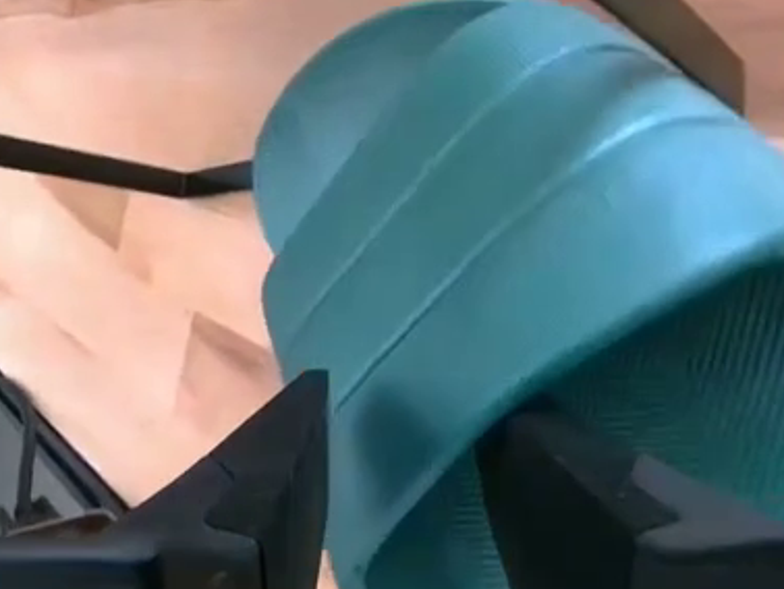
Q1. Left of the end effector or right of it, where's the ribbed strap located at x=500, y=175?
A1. right

